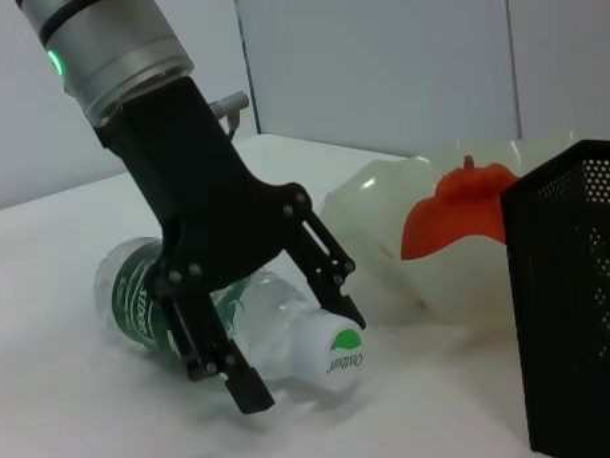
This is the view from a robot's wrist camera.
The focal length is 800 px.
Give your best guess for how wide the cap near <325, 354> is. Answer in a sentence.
The width of the cap near <325, 354> is 0.034m.
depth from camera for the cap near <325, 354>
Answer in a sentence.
The depth of the cap near <325, 354> is 0.361m.
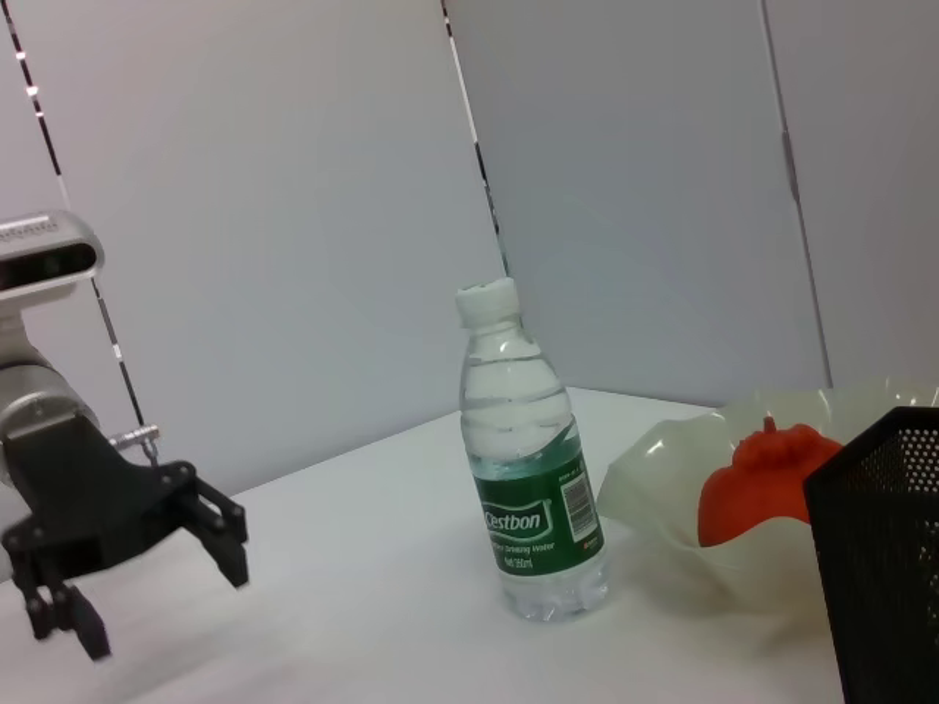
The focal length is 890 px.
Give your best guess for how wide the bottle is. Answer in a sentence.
The width of the bottle is 0.057m.
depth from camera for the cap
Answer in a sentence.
The depth of the cap is 0.438m.
